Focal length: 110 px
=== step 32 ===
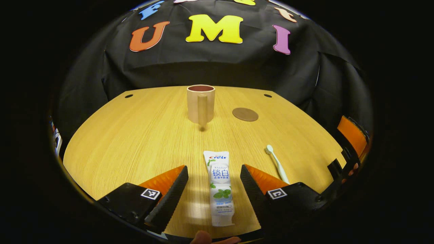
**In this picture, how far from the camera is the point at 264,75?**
63.5 cm.

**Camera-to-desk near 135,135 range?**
22.1 cm.

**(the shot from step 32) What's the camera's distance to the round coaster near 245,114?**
35.4 cm.

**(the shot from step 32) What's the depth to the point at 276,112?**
41.2 cm.

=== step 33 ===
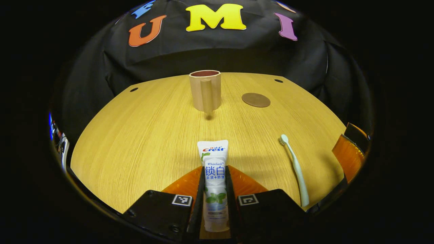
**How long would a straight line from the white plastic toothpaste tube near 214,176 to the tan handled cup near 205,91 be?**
18.2 cm.

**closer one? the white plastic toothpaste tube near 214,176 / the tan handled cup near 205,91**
The white plastic toothpaste tube.

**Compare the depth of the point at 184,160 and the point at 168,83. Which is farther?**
The point at 168,83.

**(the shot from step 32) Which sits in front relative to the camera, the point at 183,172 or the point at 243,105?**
The point at 183,172.

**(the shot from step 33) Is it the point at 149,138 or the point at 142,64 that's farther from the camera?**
The point at 142,64.

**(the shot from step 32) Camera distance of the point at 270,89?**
71.9 cm.

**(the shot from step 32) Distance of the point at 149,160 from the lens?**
17.2 cm.

